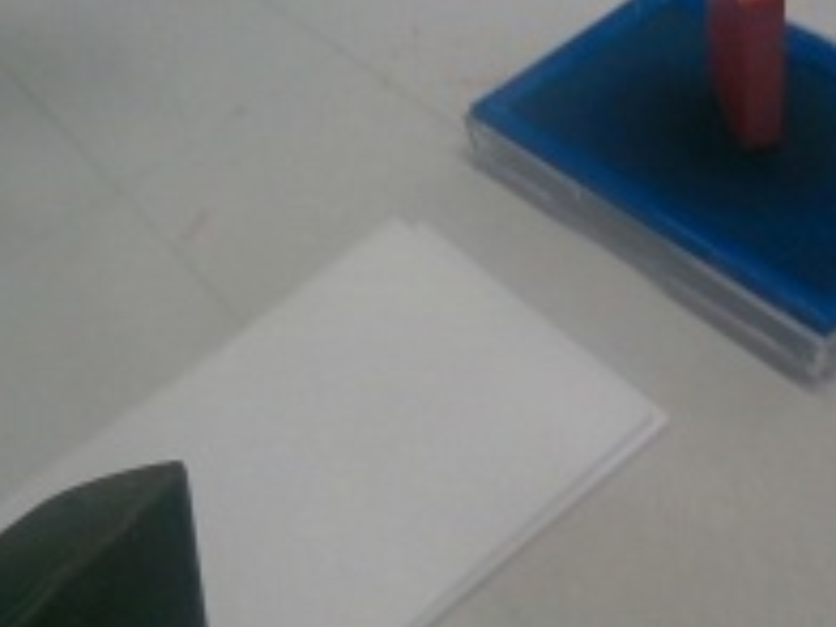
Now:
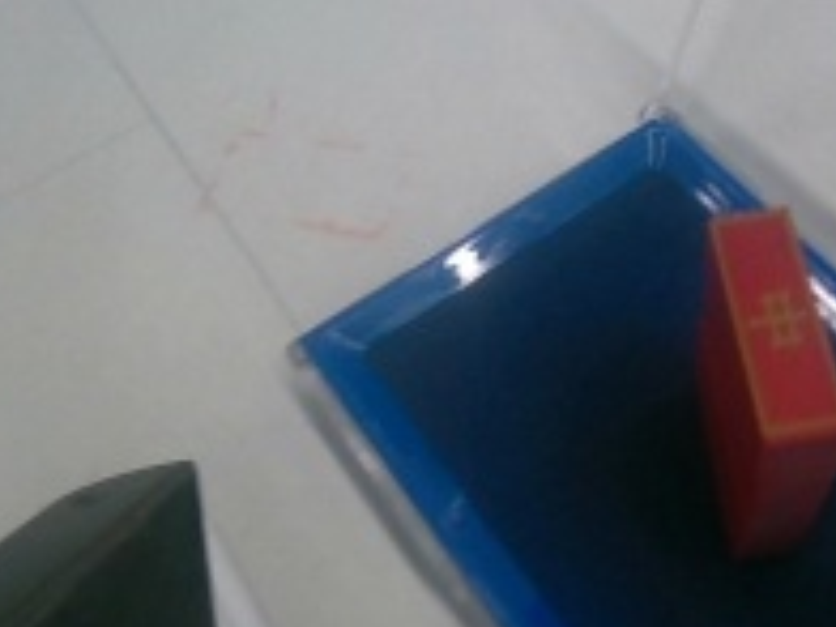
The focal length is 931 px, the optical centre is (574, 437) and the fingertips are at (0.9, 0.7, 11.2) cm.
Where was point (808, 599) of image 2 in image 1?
[791, 163]
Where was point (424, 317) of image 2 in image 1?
[544, 87]
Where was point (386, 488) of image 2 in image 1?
[539, 170]
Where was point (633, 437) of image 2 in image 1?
[678, 115]
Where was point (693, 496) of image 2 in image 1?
[718, 132]
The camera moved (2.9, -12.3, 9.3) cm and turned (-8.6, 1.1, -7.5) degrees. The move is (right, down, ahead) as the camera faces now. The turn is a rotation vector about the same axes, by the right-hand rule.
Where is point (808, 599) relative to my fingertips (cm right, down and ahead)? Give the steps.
In image 1: (791, 163)
Lens distortion: small
Corrected for the turn = (791, 163) rotated by (8.6, -1.1, 7.5) degrees = (829, 37)
Shift in y = 37 - 599 = -562 px
Pixels from centre = 37 - 437 = -400 px
Depth = (focal length * move down - pixels from centre * move ahead) / shift = (931 * (-12.3) - (-400) * 9.3) / (-562) = (-11451.3 - (-3720)) / (-562) = -7731.3 / (-562) = 13.8 cm
Right of the camera = (x - centre x) * depth / focal length = (808 - 574) * 13.8 / 931 = 3.5 cm
Down from the camera = (y - centre y) * depth / focal length = (599 - 437) * 13.8 / 931 = 2.4 cm
Offset = (right, down, depth) - fingertips = (3.5, 2.4, 13.8) - (0.9, 0.7, 11.2) = (2.6, 1.7, 2.6) cm
Between the fingers? no
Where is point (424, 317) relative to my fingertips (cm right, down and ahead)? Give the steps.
In image 1: (544, 87)
Lens distortion: small
Corrected for the turn = (544, 87) rotated by (8.6, -1.1, 7.5) degrees = (582, -85)
Shift in y = -85 - 317 = -402 px
Pixels from centre = -85 - 437 = -522 px
Depth = (focal length * move down - pixels from centre * move ahead) / shift = (931 * (-12.3) - (-522) * 9.3) / (-402) = (-11451.3 - (-4854.6)) / (-402) = -6596.7 / (-402) = 16.4 cm
Right of the camera = (x - centre x) * depth / focal length = (424 - 574) * 16.4 / 931 = -2.6 cm
Down from the camera = (y - centre y) * depth / focal length = (317 - 437) * 16.4 / 931 = -2.1 cm
Offset = (right, down, depth) - fingertips = (-2.6, -2.1, 16.4) - (0.9, 0.7, 11.2) = (-3.5, -2.8, 5.2) cm
Between the fingers? no
